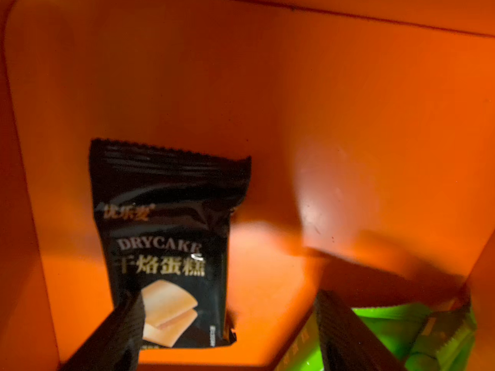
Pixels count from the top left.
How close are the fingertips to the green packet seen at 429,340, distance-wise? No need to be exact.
3 inches

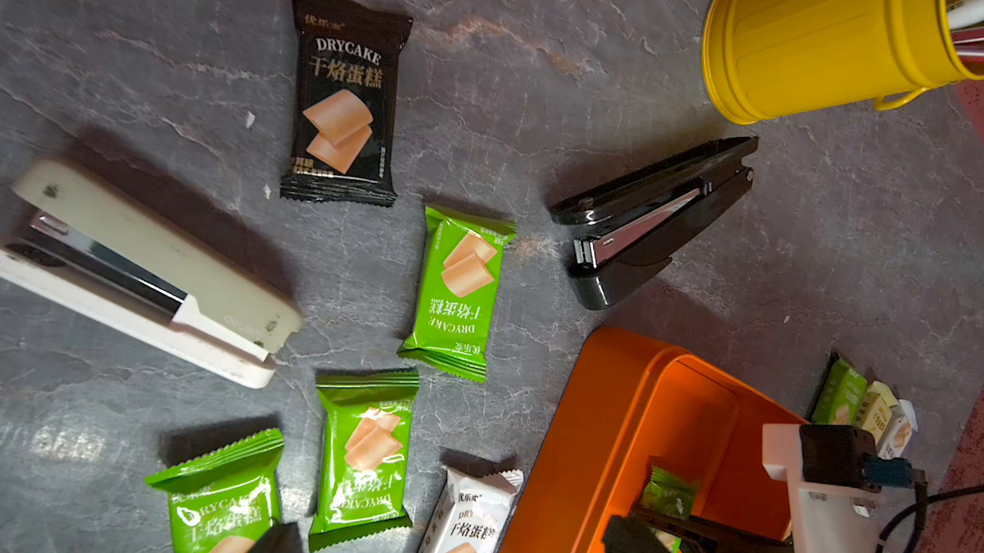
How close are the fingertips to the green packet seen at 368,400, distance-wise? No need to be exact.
5 inches

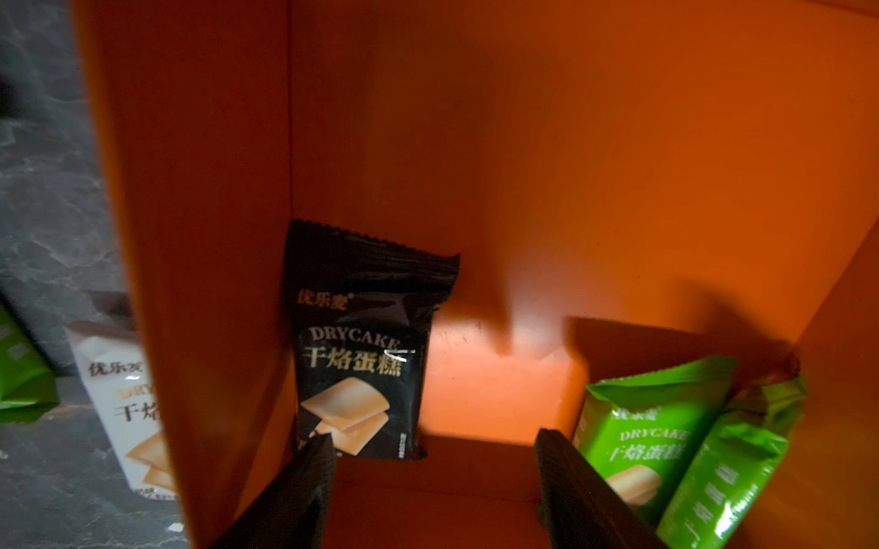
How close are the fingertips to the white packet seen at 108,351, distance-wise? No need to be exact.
4 inches

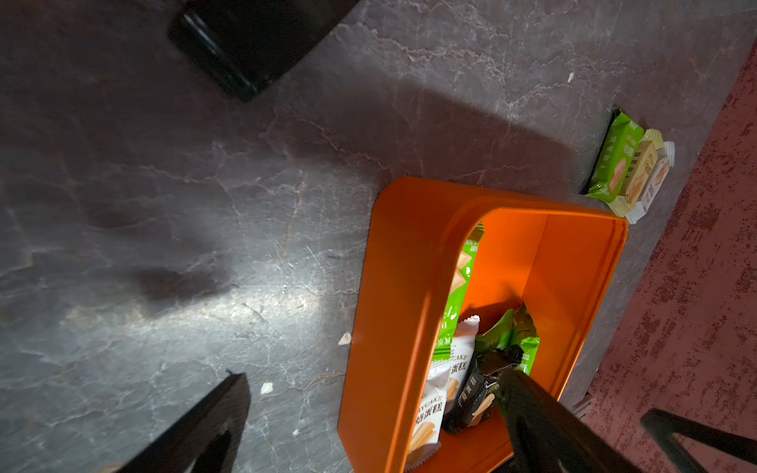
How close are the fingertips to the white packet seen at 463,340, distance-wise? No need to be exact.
5 inches

